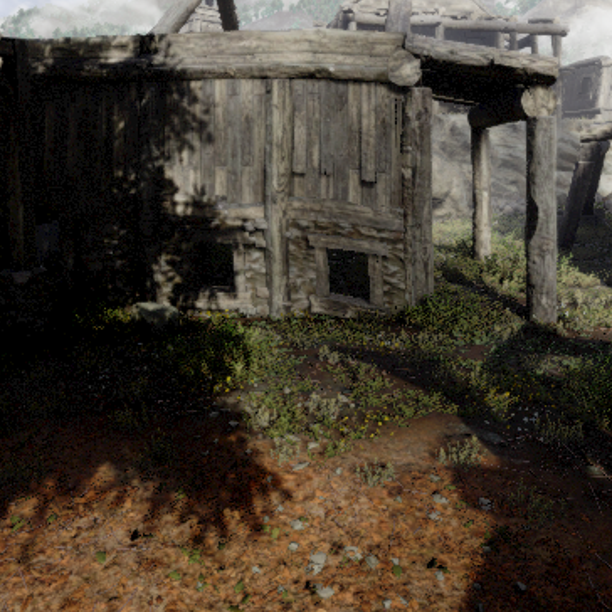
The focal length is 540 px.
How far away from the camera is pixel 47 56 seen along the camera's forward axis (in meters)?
9.33

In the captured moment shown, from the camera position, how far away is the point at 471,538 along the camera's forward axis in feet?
14.4

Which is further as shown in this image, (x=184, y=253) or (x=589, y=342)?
(x=184, y=253)

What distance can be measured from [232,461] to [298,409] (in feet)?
3.43

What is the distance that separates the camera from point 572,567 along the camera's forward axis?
13.7 feet

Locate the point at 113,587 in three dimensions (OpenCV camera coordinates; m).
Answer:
(-1.35, 1.92, 3.87)

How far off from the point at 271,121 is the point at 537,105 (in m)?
4.39

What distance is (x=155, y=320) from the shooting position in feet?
30.0

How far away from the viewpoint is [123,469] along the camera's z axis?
5234 millimetres

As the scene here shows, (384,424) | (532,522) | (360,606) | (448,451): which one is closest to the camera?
(360,606)

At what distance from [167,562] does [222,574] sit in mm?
460

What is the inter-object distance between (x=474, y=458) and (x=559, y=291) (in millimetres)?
6685

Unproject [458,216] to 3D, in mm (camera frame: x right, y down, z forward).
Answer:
(6603, -4105, 24113)

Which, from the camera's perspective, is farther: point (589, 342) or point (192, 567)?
point (589, 342)

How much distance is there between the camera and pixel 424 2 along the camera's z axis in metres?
28.8

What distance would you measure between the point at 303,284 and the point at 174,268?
8.06ft

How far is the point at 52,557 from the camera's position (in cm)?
412

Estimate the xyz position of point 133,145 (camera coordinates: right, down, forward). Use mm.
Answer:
(-3229, -3019, 9507)

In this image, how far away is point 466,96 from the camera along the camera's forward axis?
12022 mm

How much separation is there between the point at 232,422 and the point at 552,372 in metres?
4.26

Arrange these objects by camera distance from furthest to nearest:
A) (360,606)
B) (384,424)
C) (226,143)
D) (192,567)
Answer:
1. (226,143)
2. (384,424)
3. (192,567)
4. (360,606)

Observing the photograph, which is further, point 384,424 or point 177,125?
point 177,125

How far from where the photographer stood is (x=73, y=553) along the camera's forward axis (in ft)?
13.7
